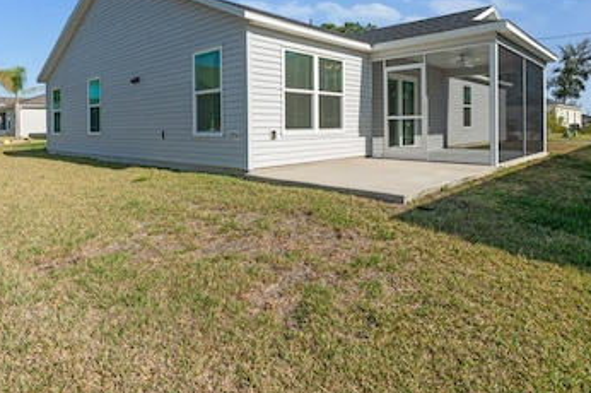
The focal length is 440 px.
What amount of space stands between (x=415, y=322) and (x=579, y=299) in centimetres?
118

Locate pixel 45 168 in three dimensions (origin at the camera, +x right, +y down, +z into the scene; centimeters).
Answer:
(-625, -76, 1116)

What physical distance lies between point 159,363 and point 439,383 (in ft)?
4.81

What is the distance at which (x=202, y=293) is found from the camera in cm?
334

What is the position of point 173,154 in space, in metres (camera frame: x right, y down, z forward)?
(-2.87, -1.04, 10.47)

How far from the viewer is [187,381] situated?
7.61ft

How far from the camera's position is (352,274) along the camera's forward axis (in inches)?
141

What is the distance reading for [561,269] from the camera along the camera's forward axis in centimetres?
353

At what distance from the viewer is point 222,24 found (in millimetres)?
8636

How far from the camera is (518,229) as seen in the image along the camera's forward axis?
4595 millimetres

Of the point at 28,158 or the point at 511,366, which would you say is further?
the point at 28,158

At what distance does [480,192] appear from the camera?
21.4ft

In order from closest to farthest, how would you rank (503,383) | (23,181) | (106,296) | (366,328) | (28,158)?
1. (503,383)
2. (366,328)
3. (106,296)
4. (23,181)
5. (28,158)

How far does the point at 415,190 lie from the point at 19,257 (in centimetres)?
473

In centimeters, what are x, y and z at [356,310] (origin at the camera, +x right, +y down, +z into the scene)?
(41, 74, 301)

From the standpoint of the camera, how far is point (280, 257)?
400cm

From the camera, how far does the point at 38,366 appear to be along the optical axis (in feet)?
8.20

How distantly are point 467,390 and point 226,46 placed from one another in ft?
25.8

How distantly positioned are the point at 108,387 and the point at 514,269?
9.74ft

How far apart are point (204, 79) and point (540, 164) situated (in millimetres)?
7921

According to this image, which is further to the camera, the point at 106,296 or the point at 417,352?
the point at 106,296

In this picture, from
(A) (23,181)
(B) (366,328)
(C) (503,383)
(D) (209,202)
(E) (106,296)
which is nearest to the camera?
(C) (503,383)

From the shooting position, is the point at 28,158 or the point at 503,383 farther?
the point at 28,158
